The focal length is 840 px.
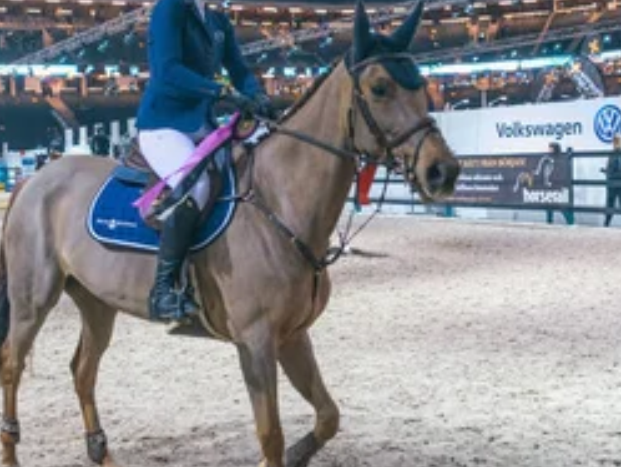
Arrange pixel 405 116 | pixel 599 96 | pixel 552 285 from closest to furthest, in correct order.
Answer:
pixel 405 116 < pixel 552 285 < pixel 599 96

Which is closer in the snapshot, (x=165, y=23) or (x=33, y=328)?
(x=165, y=23)

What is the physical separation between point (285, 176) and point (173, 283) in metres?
0.63

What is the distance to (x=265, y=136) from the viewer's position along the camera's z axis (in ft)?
11.5

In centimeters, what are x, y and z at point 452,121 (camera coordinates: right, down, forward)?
(309, -248, 1877)

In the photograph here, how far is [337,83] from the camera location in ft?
10.7

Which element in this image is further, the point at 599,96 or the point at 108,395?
the point at 599,96

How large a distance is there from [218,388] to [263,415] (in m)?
2.23

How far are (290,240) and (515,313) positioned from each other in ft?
15.7

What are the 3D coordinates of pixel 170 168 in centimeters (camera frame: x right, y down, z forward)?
(-59, -27, 346)

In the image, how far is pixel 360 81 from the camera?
3.10m

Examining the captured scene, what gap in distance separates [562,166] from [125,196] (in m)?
13.0

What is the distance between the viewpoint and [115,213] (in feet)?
12.1

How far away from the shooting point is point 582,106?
1621cm

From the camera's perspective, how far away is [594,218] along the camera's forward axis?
15661mm

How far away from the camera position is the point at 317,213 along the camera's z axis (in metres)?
3.27

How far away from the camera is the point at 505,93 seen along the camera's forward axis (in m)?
39.0

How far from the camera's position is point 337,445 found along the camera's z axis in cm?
421

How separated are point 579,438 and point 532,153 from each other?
1256 cm

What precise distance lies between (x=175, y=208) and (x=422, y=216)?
52.7 ft

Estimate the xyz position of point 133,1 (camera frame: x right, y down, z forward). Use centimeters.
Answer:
(-907, -1183, 4213)

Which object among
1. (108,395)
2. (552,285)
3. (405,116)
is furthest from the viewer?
(552,285)

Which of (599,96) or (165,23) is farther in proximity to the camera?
(599,96)
